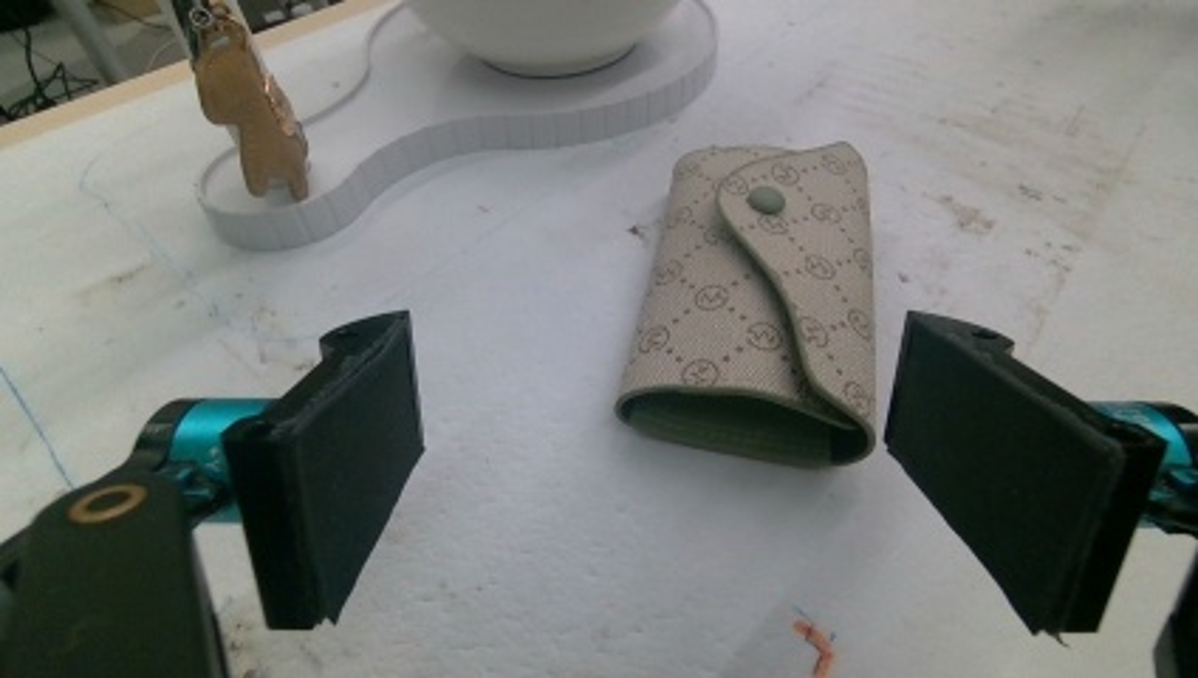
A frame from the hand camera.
[request] Tell me the width of the patterned pouch at pixel (750, 365) in the real world. A rough figure will do. Tell me briefly.
[reply] Best guess: 6 centimetres.
[request] Would you say the patterned pouch at pixel (750, 365) or the tan leather horse charm at pixel (244, 100) is farther from the camera? Answer in a sentence.
[reply] I'd go with the tan leather horse charm.
[request] How far is the patterned pouch at pixel (750, 365) away from the tan leather horse charm at pixel (244, 100)? A rough figure will do. Tell me briefly.
[reply] About 16 centimetres.
